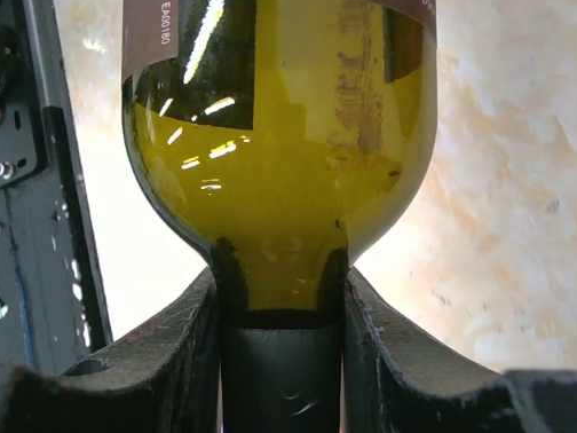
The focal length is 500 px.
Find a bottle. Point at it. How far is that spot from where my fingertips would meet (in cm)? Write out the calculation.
Where the fingertips would meet: at (285, 270), depth ≈ 14.9 cm
Bottle: at (279, 42), depth ≈ 8.9 cm
Ahead = object depth - fingertip depth = 8.9 - 14.9 = -6.0 cm
Right of the fingertips ≈ 0.0 cm
Down from the fingertips ≈ -4.9 cm
Straight-line distance = sqrt(ahead^2 + right^2 + down^2) = sqrt((-6.0)^2 + 0.0^2 + (-4.9)^2) = 7.7 cm
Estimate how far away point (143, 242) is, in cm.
33.9
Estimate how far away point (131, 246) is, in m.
0.34
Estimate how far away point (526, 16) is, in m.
0.24
